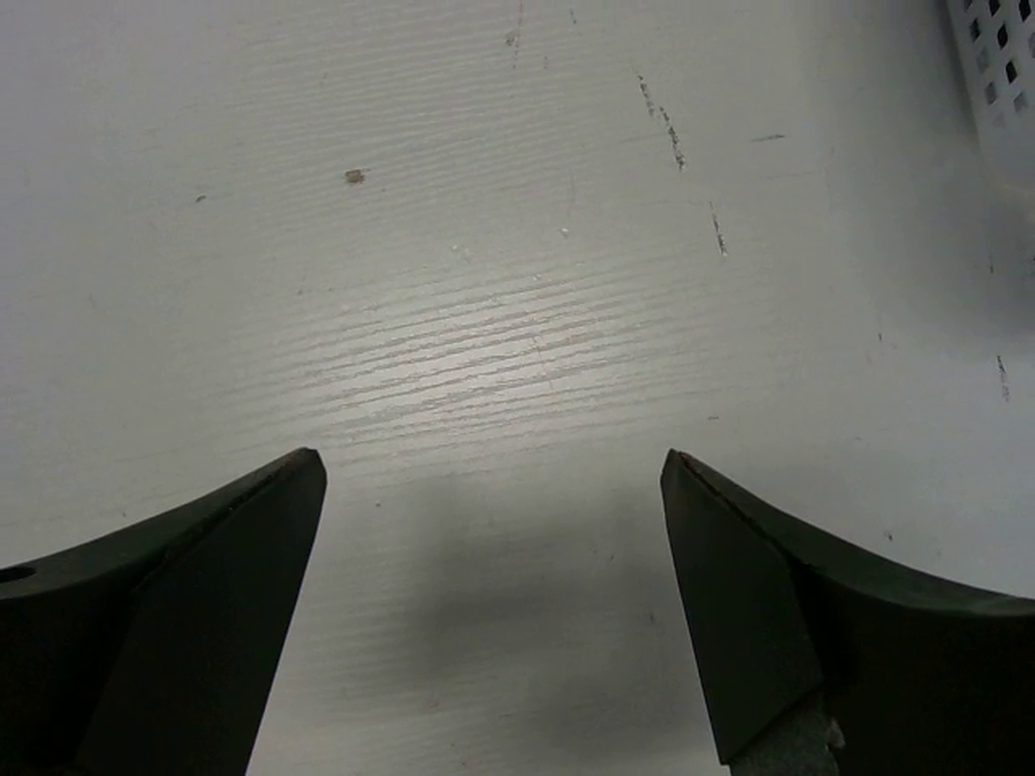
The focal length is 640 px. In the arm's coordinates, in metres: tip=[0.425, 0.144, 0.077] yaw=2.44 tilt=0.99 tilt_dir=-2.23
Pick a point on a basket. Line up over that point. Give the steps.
Basket: at (1006, 49)
Going straight down, the gripper lands at: (510, 466)
Offset right in the image ≈ 0.145 m
Offset up in the image ≈ 0.123 m
Image right, in the arm's axes = (cos(yaw), sin(yaw)) = (cos(2.44), sin(2.44)) = (-0.764, 0.645)
Image up, in the arm's axes = (-sin(yaw), cos(yaw)) = (-0.645, -0.764)
Move = offset right · image right + offset up · image up = 0.145 · (-0.764, 0.645) + 0.123 · (-0.645, -0.764) = (-0.190, 0.000) m
Goal = tip + move = (0.425, 0.144) + (-0.190, 0.000) = (0.235, 0.144) m
Length of the move = √((-0.190)² + 0.000²) = 0.190 m
Lined up already (within 0.02 m)? 0.190 ≥ 0.02, so no
